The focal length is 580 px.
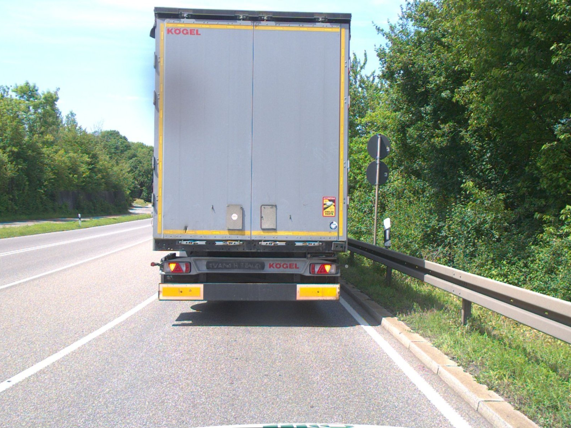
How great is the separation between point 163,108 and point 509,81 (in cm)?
708

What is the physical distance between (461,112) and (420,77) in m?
1.37

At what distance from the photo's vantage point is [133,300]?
943cm

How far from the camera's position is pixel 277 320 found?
314 inches

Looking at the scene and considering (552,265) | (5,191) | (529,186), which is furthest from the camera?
(5,191)

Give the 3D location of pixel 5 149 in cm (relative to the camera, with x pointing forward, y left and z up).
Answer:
(5251, 2573, 559)

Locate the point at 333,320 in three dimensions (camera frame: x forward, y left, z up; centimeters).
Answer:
(794, -66, -140)

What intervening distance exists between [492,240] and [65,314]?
8348mm

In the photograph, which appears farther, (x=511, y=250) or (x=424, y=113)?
(x=424, y=113)

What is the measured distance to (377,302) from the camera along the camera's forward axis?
9.12 meters

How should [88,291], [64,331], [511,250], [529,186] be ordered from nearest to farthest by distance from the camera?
[64,331], [88,291], [511,250], [529,186]

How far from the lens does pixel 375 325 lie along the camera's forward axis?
7740 mm

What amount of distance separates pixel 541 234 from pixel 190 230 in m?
6.00

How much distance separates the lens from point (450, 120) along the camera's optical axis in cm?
1389

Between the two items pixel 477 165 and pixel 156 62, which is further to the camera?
pixel 477 165

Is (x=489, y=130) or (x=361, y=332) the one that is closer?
(x=361, y=332)

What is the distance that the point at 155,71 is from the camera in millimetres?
7293

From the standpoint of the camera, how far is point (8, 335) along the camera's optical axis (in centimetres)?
675

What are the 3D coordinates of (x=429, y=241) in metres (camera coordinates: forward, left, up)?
(15.72, -3.91, -0.71)

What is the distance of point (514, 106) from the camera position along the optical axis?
11.0 metres

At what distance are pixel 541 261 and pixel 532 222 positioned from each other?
309 centimetres

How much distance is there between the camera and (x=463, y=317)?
7070 mm

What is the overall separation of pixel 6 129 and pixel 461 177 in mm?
49089
